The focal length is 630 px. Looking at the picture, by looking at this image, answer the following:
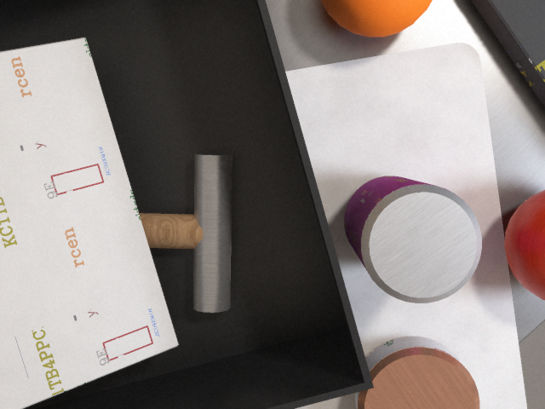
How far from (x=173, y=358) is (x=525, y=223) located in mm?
268

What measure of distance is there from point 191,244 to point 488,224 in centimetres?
21.6

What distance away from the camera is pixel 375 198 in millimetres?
367

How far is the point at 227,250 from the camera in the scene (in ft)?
1.468

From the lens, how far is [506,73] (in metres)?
0.454

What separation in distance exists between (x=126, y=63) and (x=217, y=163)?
102 mm

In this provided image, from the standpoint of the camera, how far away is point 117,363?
0.402 metres

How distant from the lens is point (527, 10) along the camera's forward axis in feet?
1.391

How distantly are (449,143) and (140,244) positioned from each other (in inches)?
9.05

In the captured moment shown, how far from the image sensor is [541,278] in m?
0.404

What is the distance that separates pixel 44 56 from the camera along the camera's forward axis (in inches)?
15.46

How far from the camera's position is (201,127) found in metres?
0.460

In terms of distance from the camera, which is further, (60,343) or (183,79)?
(183,79)

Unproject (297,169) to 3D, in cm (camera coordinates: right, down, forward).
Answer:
(1.8, -2.5, 46.1)

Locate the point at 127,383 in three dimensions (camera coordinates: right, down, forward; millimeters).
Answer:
(-110, 135, 478)

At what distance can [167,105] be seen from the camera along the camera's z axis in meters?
0.460

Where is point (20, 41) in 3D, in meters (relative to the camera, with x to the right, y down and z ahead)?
(-0.183, -0.118, 0.459)

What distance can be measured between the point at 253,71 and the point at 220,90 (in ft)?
0.091

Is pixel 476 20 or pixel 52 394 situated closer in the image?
pixel 52 394

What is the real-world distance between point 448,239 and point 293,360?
0.470ft
